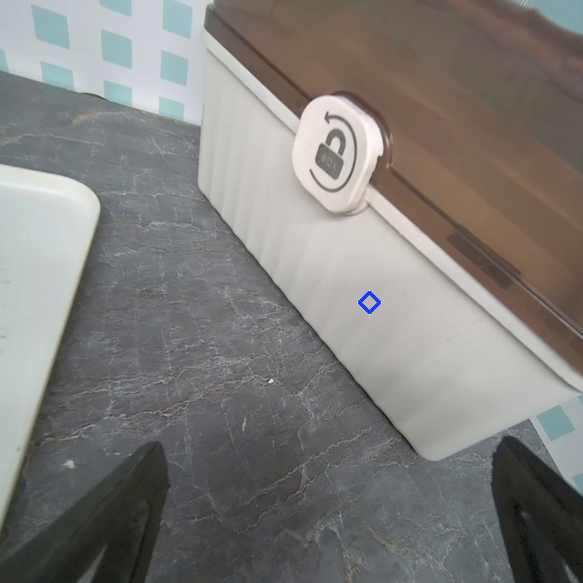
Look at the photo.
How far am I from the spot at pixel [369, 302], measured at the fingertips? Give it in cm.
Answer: About 11.6 centimeters.
